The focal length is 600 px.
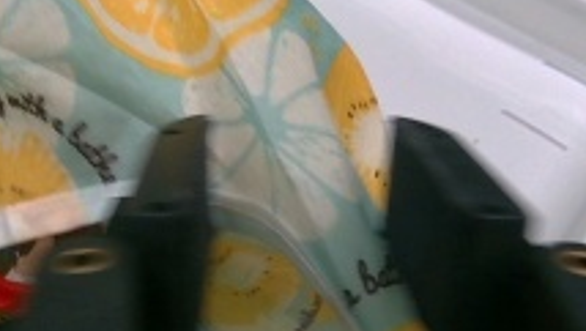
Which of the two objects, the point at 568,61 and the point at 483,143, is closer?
the point at 483,143

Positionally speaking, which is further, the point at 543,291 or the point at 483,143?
the point at 483,143

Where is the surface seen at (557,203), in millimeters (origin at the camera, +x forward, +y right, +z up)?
(273, 116, -17)

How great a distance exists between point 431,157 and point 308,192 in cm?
3.0

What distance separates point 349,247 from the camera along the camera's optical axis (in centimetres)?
11.6

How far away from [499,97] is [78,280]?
283 mm

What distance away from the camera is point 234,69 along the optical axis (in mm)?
125

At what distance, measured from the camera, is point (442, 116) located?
29.7 centimetres

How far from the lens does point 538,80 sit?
32.4 centimetres

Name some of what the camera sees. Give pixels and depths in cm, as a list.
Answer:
- white tray [546,50]: 34.1 cm

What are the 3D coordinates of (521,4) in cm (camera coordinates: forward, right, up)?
(33.7, 12.6, 9.0)

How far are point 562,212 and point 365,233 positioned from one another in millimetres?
185

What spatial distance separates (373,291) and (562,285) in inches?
1.89

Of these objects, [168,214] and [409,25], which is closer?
[168,214]

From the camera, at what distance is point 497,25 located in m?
0.350

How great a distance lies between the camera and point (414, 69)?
316 mm

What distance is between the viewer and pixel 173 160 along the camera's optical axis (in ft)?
0.292

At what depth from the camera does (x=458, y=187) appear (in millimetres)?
85
